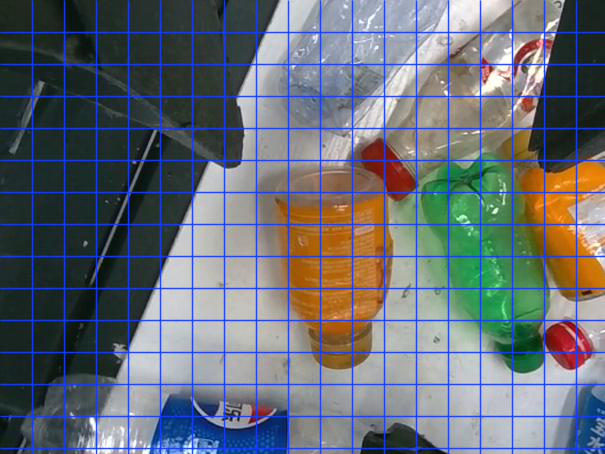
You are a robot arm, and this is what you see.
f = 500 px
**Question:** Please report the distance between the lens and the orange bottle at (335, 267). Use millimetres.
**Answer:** 268

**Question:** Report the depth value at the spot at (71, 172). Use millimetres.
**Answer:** 314

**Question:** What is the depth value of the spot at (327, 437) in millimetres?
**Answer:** 315

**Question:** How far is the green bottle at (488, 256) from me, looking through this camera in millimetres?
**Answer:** 286

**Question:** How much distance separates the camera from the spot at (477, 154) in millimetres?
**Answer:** 312

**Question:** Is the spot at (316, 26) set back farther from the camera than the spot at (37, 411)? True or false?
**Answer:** false

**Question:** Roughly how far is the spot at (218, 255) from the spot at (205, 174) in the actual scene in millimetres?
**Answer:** 52

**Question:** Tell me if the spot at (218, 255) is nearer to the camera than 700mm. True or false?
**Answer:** true

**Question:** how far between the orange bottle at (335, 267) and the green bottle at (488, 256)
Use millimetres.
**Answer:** 95

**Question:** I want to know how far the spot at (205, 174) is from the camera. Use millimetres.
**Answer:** 322

